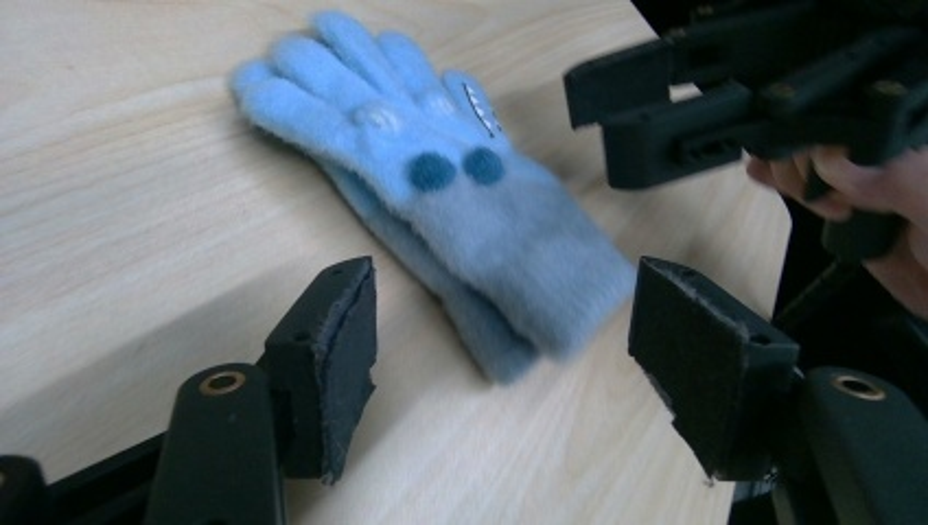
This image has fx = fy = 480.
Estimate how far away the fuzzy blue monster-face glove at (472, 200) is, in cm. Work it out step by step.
Actual size ≈ 12.5 cm
Endpoints: (293, 37), (602, 318)
Size in the image = sqrt((602 - 293)^2 + (318 - 37)^2) = 418 px
Depth = focal length * actual size / size in the image = 480 * 12.5 / 418 = 14.4 cm
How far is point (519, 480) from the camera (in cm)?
13.8
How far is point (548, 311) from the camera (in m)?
0.13
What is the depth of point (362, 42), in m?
0.16
